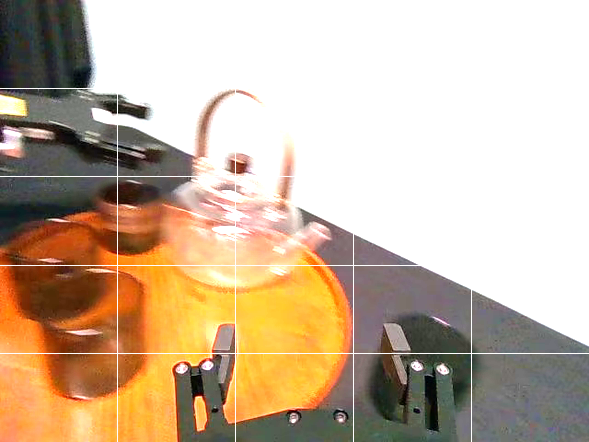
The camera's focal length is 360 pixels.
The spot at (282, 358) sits thirty centimetres from the camera.
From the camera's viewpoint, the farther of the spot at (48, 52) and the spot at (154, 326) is the spot at (48, 52).
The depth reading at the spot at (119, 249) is thirty-nine centimetres.
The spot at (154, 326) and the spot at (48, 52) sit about ninety centimetres from each other.
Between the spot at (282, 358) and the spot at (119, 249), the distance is twenty-two centimetres.
